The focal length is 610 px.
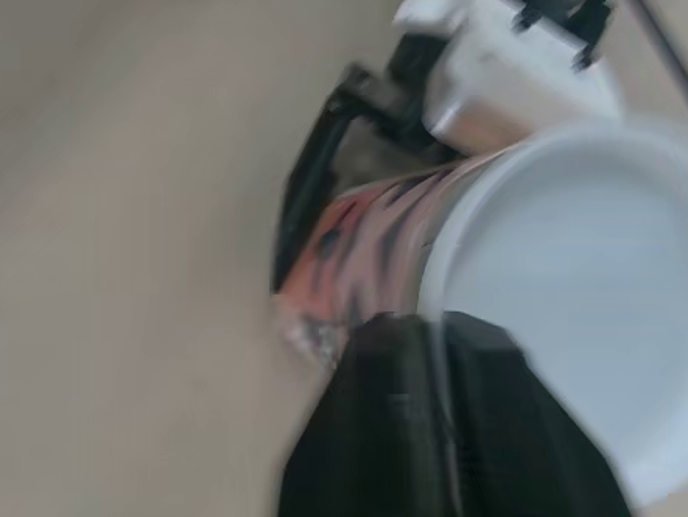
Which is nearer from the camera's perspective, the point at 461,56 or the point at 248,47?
the point at 461,56

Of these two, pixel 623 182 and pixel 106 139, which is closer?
pixel 623 182

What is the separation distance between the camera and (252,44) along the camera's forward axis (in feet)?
0.74

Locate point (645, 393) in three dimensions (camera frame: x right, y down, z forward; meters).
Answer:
(0.061, 0.027, 0.118)

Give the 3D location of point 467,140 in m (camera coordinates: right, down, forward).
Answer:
(0.033, -0.031, 0.161)

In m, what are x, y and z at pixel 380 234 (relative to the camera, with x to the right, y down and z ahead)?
(0.008, -0.005, 0.131)

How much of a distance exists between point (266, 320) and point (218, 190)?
5.1 cm

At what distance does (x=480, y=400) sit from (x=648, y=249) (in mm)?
67

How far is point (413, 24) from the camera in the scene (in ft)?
0.60

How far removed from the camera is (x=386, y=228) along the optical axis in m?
0.13

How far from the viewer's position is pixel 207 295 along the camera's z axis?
223 mm

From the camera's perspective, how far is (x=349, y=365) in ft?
0.25

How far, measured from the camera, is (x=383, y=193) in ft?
0.51

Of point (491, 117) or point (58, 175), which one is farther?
point (58, 175)

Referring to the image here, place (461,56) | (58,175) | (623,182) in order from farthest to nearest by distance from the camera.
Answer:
(58,175) > (461,56) > (623,182)

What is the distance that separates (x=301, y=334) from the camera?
8.27 inches

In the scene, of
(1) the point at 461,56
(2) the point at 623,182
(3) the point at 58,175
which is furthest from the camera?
(3) the point at 58,175

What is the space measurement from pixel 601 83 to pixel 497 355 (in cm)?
12.5

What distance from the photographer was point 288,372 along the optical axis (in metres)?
0.23

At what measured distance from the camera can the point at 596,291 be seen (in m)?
0.12

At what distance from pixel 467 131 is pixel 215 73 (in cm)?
10.7

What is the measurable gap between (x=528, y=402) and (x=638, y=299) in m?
0.06

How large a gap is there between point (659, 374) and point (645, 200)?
1.39 inches
